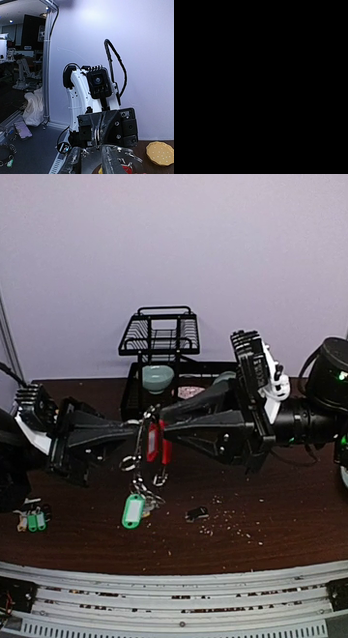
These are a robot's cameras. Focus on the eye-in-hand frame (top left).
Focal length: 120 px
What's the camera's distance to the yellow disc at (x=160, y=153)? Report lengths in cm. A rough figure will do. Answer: 55cm
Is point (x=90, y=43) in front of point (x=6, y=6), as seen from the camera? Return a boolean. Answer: true
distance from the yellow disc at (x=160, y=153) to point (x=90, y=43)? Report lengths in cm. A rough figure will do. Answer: 73cm
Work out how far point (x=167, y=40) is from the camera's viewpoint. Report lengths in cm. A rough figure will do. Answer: 56cm
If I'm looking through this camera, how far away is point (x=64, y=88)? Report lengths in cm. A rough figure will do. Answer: 72cm
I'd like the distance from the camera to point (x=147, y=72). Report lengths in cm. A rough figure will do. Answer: 63cm
